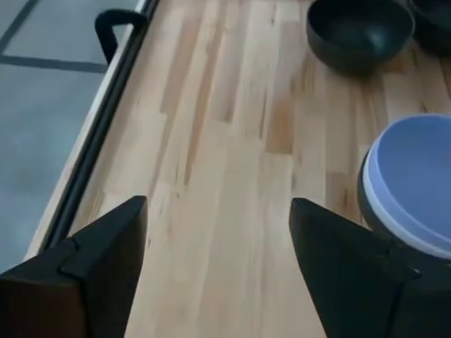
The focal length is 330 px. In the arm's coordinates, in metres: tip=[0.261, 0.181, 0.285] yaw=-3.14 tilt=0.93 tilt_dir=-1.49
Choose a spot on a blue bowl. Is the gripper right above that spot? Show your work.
Blue bowl: pixel (444, 169)
Spot straight below the gripper: (234, 323)
Offset right in the picture ~ 0.249 m
Offset up in the picture ~ 0.151 m
Picture right, in the arm's axes = (cos(yaw), sin(yaw)) = (cos(-3.14), sin(-3.14)) = (-1.000, -0.002)
Picture up, in the arm's axes = (-sin(yaw), cos(yaw)) = (0.002, -1.000)
Move = offset right * picture right + offset up * picture up = 0.249 * (-1.000, -0.002) + 0.151 * (0.002, -1.000) = (-0.249, -0.151) m
New position = tip + move = (0.261, 0.181) + (-0.249, -0.151) = (0.012, 0.030) m
Length of the move = sqrt((-0.249)**2 + (-0.151)**2) = 0.291 m
Lined up (within 0.02 m)? 0.291 >= 0.02, so no
